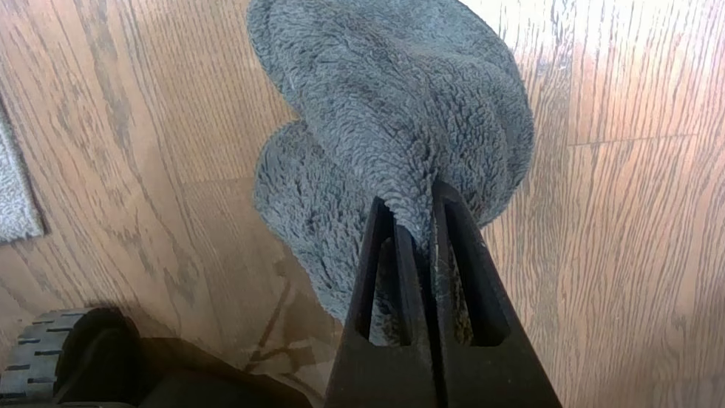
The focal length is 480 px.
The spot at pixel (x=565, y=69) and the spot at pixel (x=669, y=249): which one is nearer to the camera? the spot at pixel (x=565, y=69)
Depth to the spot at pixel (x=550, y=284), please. 518mm
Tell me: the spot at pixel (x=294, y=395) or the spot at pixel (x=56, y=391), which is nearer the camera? the spot at pixel (x=56, y=391)
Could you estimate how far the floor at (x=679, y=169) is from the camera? 462mm
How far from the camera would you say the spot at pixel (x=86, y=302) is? 542mm
